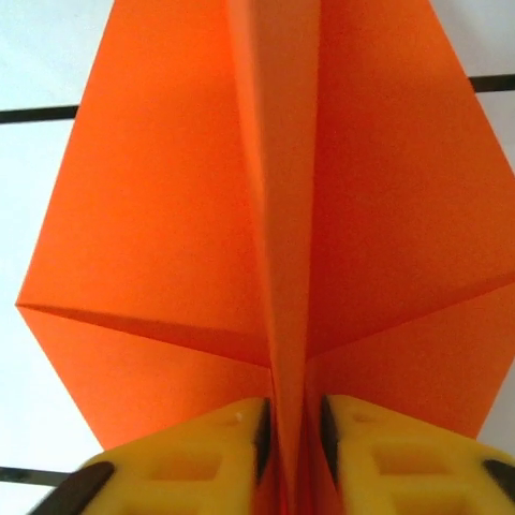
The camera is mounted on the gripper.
<question>Estimate the distance between the camera and the orange paper seen at (x=338, y=278).
A. 4.7 centimetres
B. 9.4 centimetres
C. 2.3 centimetres</question>
<answer>B.</answer>
<question>What move in the plane at right angles to the fingers makes the tool tip face the orange paper seen at (x=338, y=278) head-on?
A. right: 0.9 centimetres and up: 2.7 centimetres
B. right: 0.9 centimetres and down: 2.7 centimetres</question>
<answer>A.</answer>
